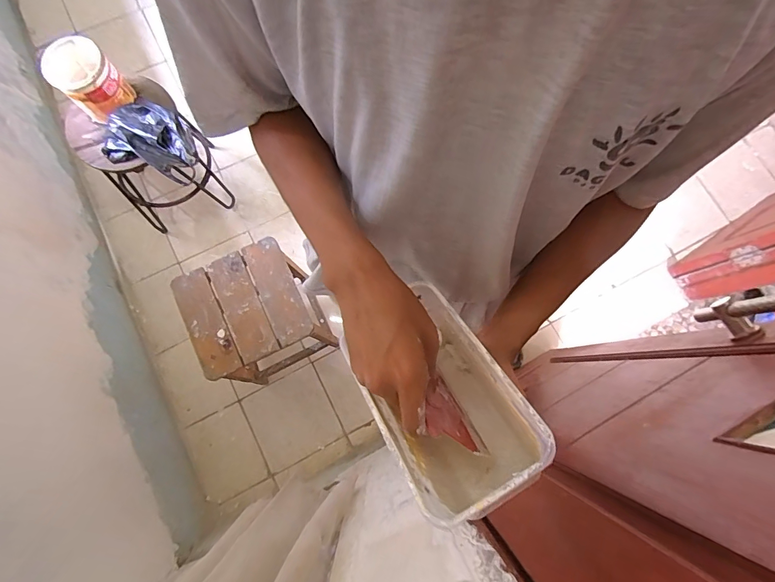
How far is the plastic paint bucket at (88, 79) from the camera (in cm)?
112.7
